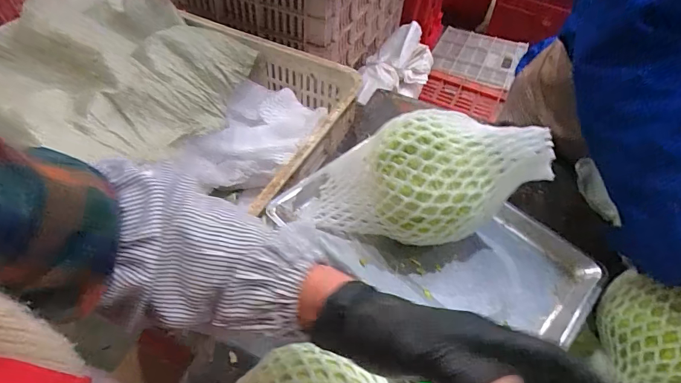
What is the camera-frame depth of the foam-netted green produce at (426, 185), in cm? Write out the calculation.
Edges: (299, 215), (551, 136)
True size across the line of sight ≈ 29.3 cm
Apparent size = √((551 − 299)² + (215 − 136)²) = 264 px
Focal length ≈ 390 px
Depth = focal length × true size / apparent size = 390 × 29.3 / 264 = 43.3 cm
